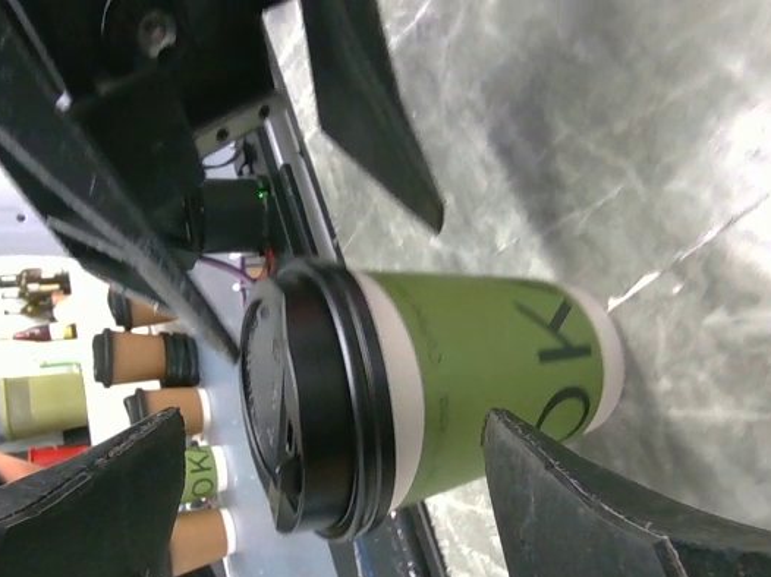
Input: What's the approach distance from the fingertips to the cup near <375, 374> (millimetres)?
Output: The cup near <375, 374> lies ahead of the gripper tips, along the gripper axis, by 10 millimetres.
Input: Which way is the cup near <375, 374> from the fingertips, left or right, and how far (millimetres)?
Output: The lateral move that lines the hand up with the cup near <375, 374> is 10 millimetres right.
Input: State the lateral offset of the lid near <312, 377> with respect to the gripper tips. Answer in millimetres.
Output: For the fingers to line up with the lid near <312, 377>, the hand should shift 6 millimetres left.
